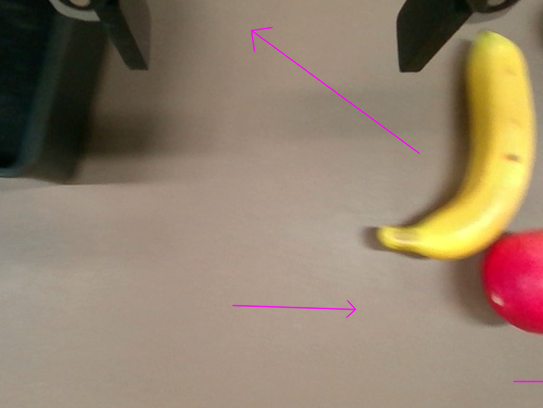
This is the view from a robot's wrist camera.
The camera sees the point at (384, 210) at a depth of 33 centimetres.
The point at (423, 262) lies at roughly 34 centimetres from the camera.
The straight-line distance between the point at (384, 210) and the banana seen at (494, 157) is 9 centimetres.
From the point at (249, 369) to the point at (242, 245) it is 9 centimetres.
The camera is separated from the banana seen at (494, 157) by 32 centimetres.
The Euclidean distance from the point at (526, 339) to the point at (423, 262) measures 11 centimetres.
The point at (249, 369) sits 30 centimetres from the camera.
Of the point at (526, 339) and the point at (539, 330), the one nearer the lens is the point at (539, 330).
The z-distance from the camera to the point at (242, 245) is 31 centimetres.
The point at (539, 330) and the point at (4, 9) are 44 centimetres apart.
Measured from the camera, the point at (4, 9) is 30 centimetres away.
